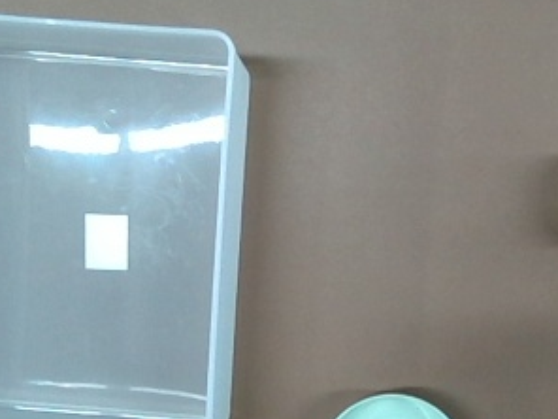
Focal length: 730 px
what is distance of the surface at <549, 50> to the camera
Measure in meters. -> 0.574 m
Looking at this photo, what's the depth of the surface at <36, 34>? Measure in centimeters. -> 56.7 cm
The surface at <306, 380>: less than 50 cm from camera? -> no
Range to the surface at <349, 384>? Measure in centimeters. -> 61.2 cm
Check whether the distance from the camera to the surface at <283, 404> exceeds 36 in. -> no
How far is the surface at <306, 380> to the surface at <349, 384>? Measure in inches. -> 1.4 in
